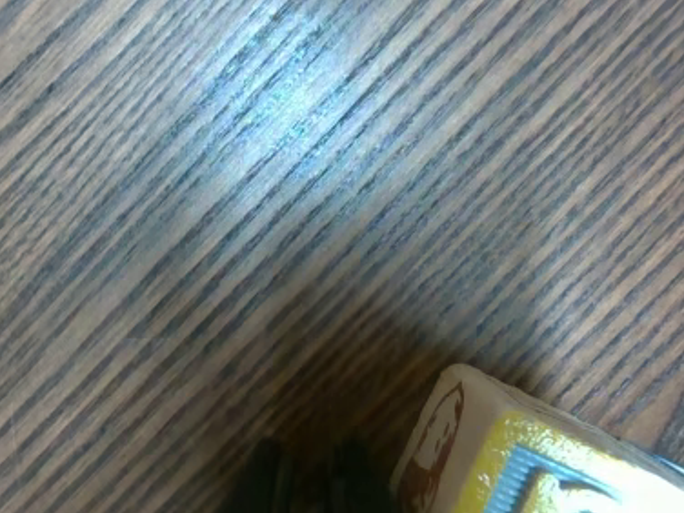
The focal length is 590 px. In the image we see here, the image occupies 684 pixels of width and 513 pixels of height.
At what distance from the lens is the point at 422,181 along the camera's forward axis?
0.318 feet

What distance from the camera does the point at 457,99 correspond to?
9.7 centimetres

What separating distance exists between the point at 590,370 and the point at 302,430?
0.156 feet

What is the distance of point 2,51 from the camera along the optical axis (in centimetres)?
9.5

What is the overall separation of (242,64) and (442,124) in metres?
0.034

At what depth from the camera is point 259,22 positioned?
0.096m

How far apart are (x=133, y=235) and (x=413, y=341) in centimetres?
4.9

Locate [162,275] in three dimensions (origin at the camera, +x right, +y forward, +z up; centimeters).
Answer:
(-3.0, 9.6, -0.3)

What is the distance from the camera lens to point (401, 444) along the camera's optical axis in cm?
9.7

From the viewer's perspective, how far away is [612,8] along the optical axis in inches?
3.84

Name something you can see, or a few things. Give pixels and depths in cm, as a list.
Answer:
- picture cube (541,495): 7.4 cm

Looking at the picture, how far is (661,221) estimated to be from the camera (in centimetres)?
9.8

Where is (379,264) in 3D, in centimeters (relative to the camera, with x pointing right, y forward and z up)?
(0.6, 9.7, -0.1)

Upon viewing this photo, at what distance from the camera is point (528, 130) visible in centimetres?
9.7

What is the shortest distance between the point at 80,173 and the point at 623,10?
0.303 ft
